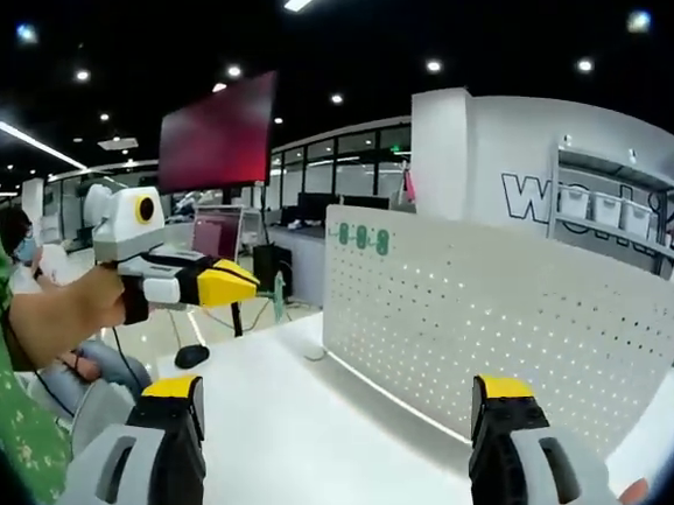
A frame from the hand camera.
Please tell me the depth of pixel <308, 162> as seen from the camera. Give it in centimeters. 520.8 centimeters
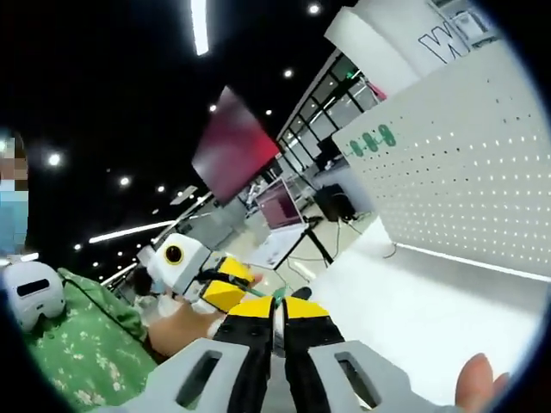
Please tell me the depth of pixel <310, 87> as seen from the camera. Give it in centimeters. 361.5 centimeters
